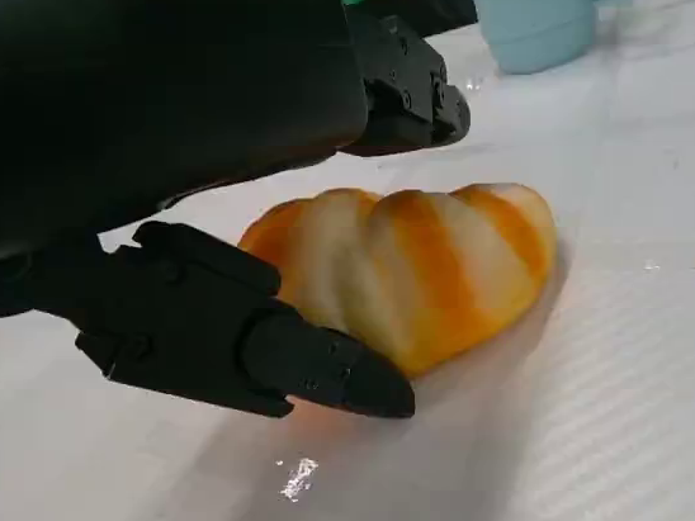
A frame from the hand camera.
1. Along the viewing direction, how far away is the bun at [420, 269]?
134 mm
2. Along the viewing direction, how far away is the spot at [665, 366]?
114 mm
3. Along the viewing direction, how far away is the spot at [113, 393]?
206 mm
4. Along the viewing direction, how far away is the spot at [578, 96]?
267 mm
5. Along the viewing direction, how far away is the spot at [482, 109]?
307 mm
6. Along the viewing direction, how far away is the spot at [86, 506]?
157 mm
